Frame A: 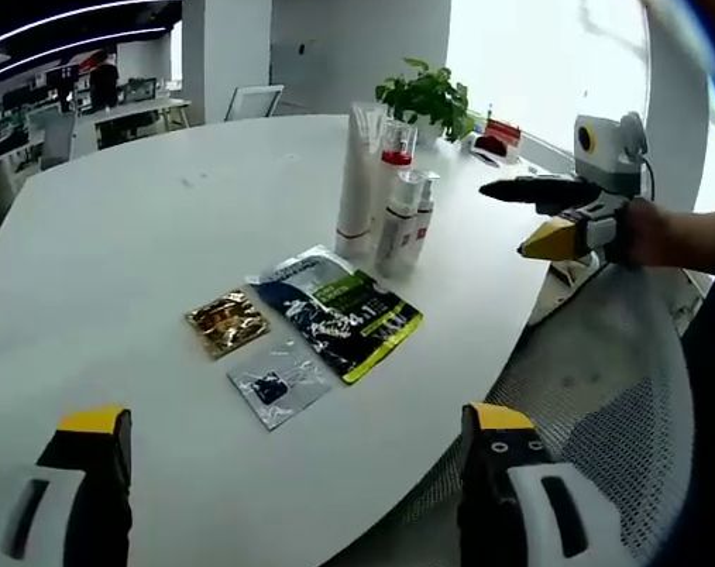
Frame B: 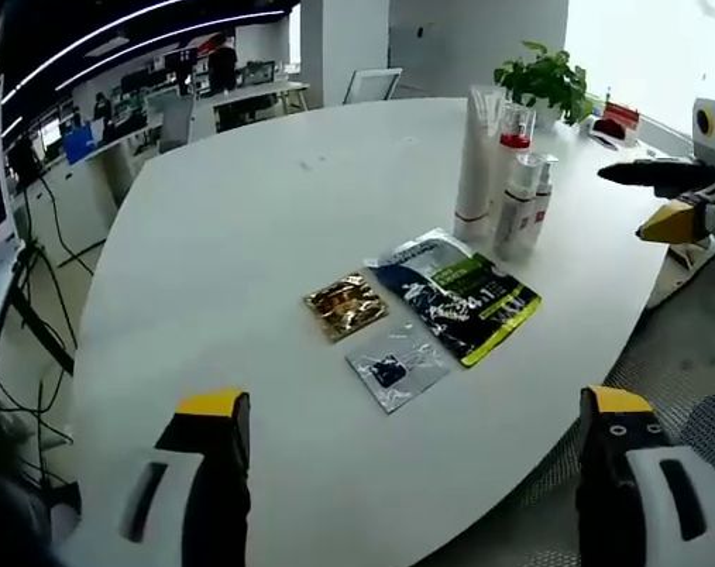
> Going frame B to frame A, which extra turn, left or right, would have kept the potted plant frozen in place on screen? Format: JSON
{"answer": "left"}
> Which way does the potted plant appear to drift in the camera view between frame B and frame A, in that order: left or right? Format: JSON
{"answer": "left"}
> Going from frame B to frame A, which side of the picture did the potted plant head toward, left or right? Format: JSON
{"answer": "left"}
